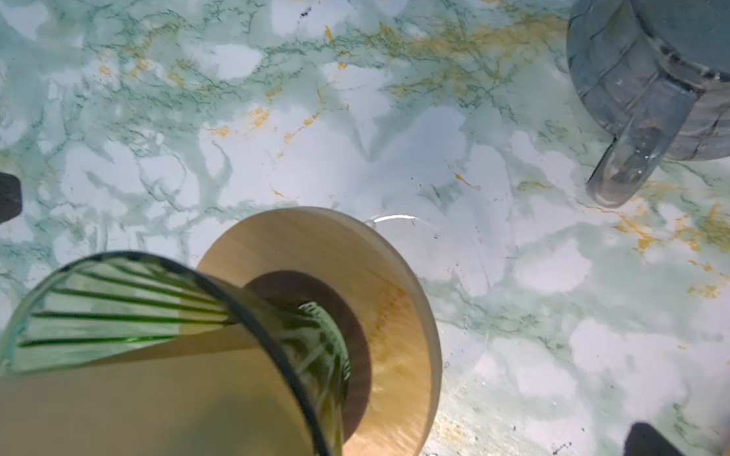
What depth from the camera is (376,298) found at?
142 millimetres

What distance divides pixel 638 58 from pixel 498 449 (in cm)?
20.7

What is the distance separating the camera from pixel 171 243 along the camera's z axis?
0.348 m

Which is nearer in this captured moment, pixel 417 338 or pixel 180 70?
pixel 417 338

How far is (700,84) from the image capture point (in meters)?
0.125

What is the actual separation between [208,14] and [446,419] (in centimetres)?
29.9

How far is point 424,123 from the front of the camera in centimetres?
25.5

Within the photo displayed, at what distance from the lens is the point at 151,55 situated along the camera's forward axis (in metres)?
0.343

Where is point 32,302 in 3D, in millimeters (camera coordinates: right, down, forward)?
(-75, 15, 113)

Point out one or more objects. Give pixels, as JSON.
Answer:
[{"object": "tan paper coffee filter", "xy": [136, 449]}, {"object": "green ribbed glass dripper", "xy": [123, 301]}]

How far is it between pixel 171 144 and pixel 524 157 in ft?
0.836

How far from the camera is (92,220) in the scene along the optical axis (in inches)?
15.04

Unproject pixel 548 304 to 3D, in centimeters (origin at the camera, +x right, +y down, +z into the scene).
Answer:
(10.1, 3.9, 23.3)

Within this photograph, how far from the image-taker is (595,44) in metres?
0.173

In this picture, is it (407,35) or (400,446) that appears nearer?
(400,446)

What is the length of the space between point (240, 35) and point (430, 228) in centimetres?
18.2

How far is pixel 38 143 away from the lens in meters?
0.404
